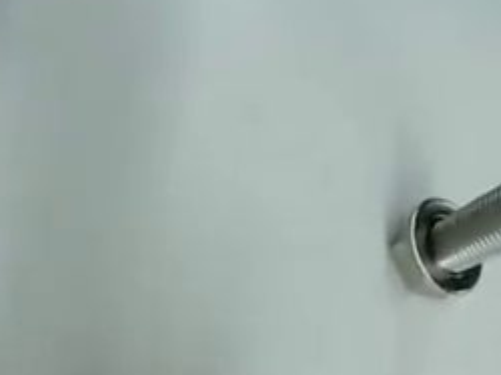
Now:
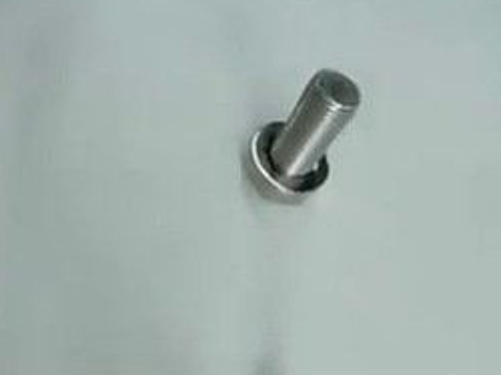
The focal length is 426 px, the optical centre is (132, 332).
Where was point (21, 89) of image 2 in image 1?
[123, 95]
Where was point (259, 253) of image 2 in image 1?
[395, 354]
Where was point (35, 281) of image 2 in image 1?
[133, 363]
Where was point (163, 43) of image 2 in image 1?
[298, 64]
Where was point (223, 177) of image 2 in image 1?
[366, 253]
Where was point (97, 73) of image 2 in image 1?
[221, 90]
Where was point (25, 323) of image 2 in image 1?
out of view
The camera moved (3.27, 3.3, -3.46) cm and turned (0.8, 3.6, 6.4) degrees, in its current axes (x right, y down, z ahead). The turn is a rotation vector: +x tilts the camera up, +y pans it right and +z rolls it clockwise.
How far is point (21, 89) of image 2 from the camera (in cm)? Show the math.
Match in image 1: (123, 95)
Lens distortion: too large to triangulate
Depth ≈ 18.3 cm
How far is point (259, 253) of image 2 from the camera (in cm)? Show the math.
Match in image 1: (395, 354)
Lens distortion: too large to triangulate
Depth ≈ 17.1 cm
